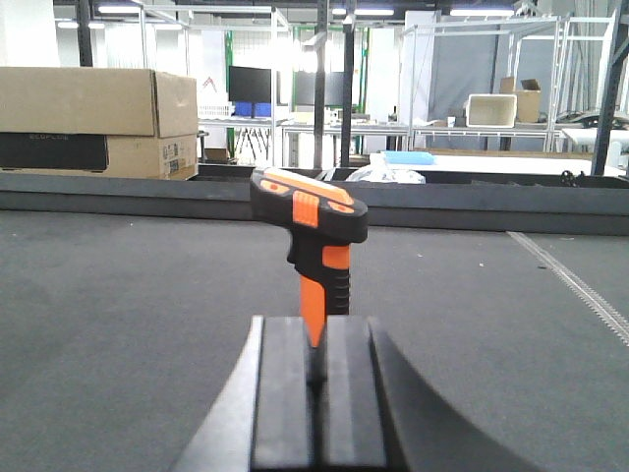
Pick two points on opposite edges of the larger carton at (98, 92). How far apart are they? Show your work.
Physical size ≈ 13.0 cm
Edge pixels: (98, 134), (99, 69)
Apparent size = √((99 - 98)² + (134 - 69)²) = 65 px
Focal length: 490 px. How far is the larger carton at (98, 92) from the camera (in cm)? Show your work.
Depth = focal length × physical size / apparent size = 490 × 13.0 / 65 = 98.0 cm
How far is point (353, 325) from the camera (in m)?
0.110
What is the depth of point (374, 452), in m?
0.072
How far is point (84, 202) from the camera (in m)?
1.027
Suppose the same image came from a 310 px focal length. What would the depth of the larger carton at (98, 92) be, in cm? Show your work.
Depth = focal length × physical size / apparent size = 310 × 13.0 / 65 = 62.0 cm
